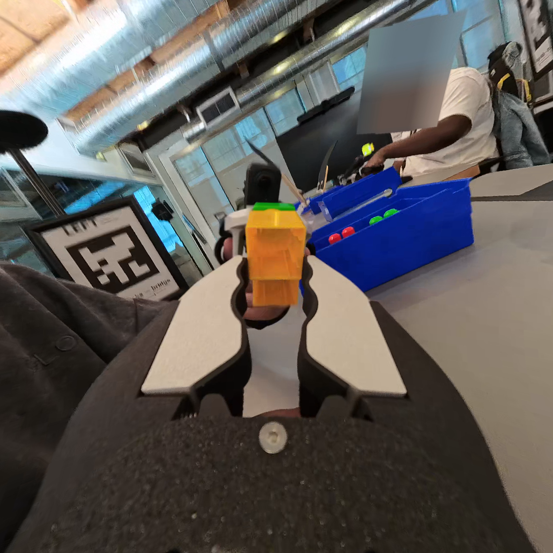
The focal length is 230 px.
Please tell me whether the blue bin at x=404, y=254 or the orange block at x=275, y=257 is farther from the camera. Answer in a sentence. Ranking the blue bin at x=404, y=254 and the orange block at x=275, y=257 by depth, the farther comes out as the blue bin.
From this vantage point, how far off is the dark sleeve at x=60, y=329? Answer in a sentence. From where the picture was taken, the dark sleeve at x=60, y=329 is about 33.8 cm away.
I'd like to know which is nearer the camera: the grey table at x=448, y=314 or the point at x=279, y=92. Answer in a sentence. In the depth comparison of the grey table at x=448, y=314 and the point at x=279, y=92, the closer one is the grey table at x=448, y=314.
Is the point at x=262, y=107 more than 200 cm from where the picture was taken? Yes
